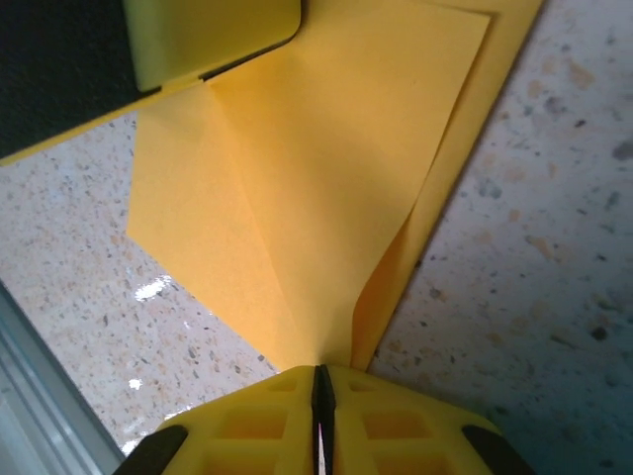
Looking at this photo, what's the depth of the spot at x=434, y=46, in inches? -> 2.5 inches.
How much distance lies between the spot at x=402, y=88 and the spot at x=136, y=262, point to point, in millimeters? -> 110 millimeters.
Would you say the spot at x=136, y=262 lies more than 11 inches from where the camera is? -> No.
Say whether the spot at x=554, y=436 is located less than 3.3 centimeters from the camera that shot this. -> No.
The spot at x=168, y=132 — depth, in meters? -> 0.109 meters.
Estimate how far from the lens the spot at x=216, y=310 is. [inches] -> 4.5 inches.
